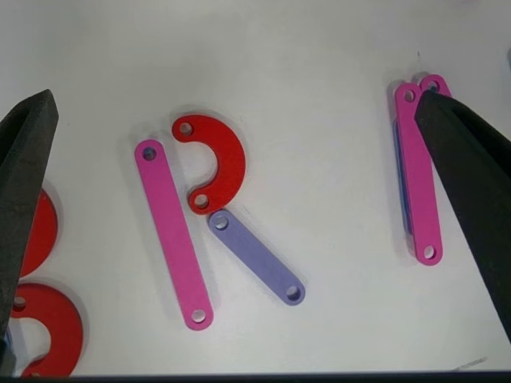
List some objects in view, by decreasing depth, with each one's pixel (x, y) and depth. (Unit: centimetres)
magenta plastic strip: [416, 163]; 32.8 cm
purple plastic strip: [222, 223]; 32.1 cm
red curved plastic piece: [228, 179]; 31.9 cm
magenta plastic strip: [163, 200]; 30.9 cm
red curved plastic piece: [41, 241]; 30.4 cm
red curved plastic piece: [45, 304]; 30.2 cm

